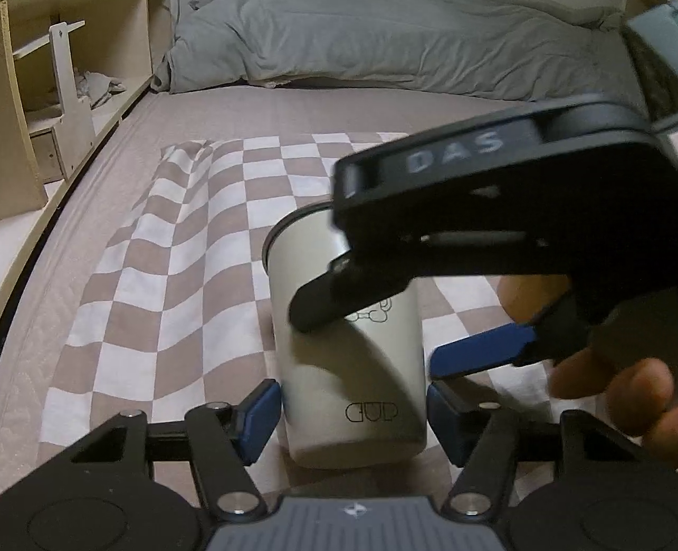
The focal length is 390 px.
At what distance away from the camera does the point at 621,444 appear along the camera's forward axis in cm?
6.6

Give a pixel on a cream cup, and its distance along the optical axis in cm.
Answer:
(349, 360), 13.3 cm

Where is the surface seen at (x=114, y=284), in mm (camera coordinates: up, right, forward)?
(-5, -171, 266)

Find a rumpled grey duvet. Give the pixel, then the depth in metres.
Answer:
[408,43], 0.928 metres

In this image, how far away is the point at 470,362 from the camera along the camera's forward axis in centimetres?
18.9

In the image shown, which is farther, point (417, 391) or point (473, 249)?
point (417, 391)

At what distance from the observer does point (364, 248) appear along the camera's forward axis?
0.105 m

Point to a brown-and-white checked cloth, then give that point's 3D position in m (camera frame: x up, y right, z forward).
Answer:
[186,281], at (-0.003, -0.117, 0.287)

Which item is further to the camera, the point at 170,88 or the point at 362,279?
the point at 170,88

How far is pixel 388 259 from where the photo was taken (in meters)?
0.107

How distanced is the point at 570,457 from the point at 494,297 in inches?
7.90

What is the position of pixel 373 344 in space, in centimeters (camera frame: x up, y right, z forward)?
(-2.4, 1.2, 13.5)

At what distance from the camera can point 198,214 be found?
0.350 meters

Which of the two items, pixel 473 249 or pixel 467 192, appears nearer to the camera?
pixel 467 192

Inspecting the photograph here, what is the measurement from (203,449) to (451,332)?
0.599ft

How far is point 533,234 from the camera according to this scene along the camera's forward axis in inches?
3.58

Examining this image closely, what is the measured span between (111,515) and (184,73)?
958 mm

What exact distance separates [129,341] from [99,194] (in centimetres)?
29.2

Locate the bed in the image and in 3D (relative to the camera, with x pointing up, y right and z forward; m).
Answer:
[302,106], at (0.357, -0.080, 0.776)

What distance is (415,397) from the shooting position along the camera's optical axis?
13.2 cm

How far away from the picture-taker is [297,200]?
0.328 m
